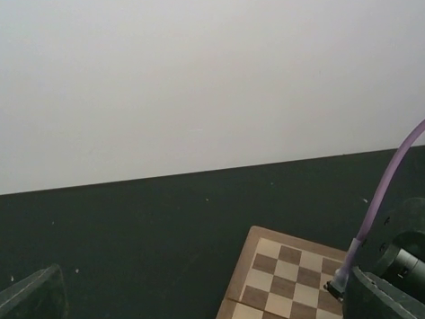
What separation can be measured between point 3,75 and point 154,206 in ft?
1.033

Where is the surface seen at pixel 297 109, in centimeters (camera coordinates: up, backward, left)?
(10.3, -72.7, -17.4)

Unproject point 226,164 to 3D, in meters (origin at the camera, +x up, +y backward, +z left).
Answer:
(-0.012, -0.754, -0.028)

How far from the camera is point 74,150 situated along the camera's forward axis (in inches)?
24.99

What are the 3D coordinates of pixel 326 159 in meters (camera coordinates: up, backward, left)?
(0.000, -0.775, -0.249)

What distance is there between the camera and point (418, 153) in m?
0.832

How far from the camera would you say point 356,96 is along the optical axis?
754 mm

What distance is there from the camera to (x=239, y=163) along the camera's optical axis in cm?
76.1

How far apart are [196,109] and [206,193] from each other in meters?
0.155

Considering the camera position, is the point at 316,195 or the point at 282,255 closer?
the point at 282,255

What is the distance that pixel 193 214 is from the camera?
599 millimetres

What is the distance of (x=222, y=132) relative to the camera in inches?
27.79

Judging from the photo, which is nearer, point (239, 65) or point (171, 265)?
point (171, 265)

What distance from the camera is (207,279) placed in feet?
1.593

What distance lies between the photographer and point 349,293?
9.2cm

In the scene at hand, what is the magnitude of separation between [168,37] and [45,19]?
184 millimetres

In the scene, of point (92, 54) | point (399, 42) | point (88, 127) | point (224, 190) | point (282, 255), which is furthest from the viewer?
point (399, 42)

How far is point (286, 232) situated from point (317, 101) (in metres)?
0.300

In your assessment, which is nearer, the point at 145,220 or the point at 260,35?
the point at 145,220

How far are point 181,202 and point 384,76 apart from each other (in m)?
0.499

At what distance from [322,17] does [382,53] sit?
17.1cm

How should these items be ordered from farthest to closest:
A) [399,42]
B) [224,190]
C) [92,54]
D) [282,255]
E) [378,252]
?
1. [399,42]
2. [224,190]
3. [92,54]
4. [282,255]
5. [378,252]

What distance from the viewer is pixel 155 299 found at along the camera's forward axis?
0.453 meters
